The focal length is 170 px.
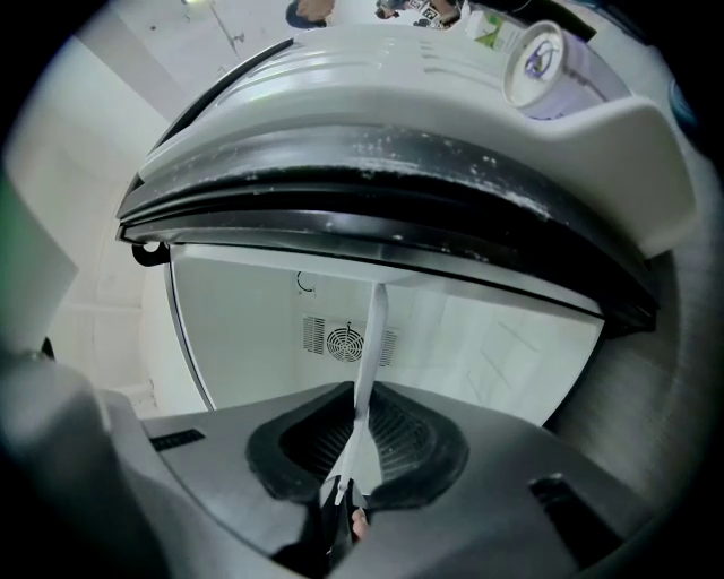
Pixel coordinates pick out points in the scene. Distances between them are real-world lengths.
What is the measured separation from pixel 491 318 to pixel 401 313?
0.526ft

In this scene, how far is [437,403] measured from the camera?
2.78 inches

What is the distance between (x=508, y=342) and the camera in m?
0.203

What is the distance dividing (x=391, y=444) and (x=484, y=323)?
0.922ft

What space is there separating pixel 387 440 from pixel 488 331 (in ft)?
0.887

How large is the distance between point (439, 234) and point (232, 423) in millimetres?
102

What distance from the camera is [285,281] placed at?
12.20 inches

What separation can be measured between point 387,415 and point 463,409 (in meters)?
0.038

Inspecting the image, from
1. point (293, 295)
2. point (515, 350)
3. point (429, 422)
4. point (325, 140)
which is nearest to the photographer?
point (325, 140)

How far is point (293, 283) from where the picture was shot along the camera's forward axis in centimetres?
31.7

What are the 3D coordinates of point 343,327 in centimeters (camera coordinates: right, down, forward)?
(-3.9, 6.3, 32.8)

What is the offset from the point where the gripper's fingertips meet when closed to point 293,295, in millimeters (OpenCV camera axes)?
(-131, -51, 219)

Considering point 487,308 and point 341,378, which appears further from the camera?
point 341,378

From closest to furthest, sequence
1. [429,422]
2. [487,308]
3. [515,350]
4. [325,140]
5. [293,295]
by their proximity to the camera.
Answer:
[325,140]
[429,422]
[515,350]
[487,308]
[293,295]

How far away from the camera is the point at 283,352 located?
0.346 metres

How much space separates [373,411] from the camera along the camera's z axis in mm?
91

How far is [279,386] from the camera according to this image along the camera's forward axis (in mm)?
346

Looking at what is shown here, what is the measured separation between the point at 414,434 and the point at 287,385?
1.348 feet

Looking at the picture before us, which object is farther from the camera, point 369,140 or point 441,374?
point 441,374

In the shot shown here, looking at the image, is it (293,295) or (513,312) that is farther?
(293,295)

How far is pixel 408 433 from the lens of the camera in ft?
0.209

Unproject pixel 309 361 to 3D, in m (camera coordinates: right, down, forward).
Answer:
(-0.123, 0.152, 0.368)

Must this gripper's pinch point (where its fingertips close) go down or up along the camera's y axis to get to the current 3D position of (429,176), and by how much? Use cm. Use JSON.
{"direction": "up", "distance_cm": 8.5}

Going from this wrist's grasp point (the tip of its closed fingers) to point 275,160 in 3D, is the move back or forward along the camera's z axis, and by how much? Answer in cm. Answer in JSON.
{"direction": "back", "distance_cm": 7.0}

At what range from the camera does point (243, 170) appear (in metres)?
0.038

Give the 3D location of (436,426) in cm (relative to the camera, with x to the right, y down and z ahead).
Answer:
(2.8, 5.1, 5.3)

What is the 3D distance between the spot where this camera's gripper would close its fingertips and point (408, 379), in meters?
0.293
